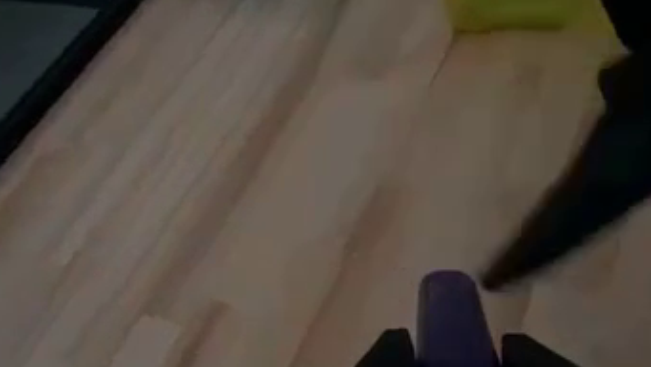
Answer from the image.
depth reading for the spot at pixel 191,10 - 29in
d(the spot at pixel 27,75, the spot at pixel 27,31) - 11in
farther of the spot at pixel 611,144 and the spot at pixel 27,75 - the spot at pixel 27,75
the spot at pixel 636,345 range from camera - 14in
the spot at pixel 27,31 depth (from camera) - 101in
